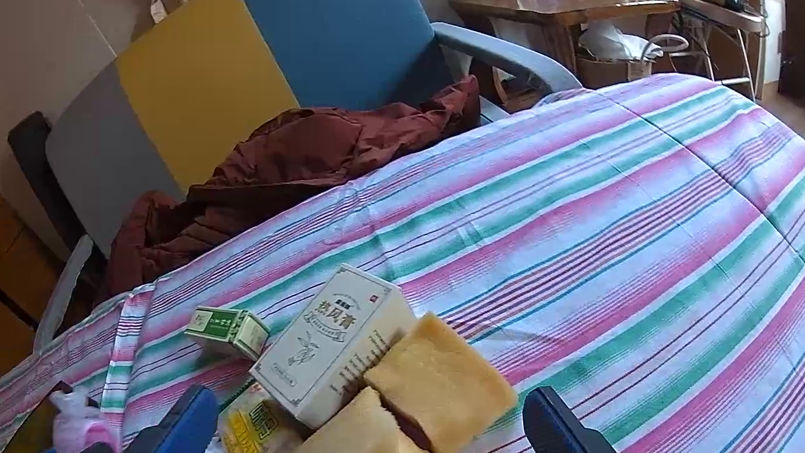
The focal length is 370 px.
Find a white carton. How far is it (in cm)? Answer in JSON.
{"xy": [313, 369], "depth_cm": 20.1}
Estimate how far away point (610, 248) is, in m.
0.226
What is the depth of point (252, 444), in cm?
20.0
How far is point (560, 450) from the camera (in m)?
0.081
